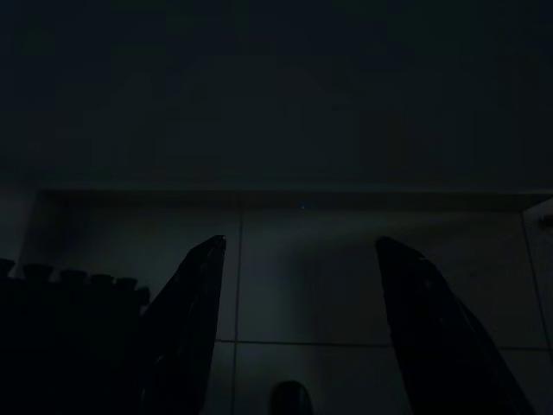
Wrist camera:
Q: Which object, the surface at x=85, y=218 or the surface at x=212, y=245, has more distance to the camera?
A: surface at x=85, y=218
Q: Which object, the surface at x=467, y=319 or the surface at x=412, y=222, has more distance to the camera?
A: surface at x=412, y=222
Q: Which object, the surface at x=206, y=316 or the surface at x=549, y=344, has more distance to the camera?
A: surface at x=549, y=344
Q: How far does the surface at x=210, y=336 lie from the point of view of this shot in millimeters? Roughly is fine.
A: 88
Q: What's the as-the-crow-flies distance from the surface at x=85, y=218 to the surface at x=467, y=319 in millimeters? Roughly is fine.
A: 849
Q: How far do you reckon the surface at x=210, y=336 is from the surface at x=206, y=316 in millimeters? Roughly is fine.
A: 8
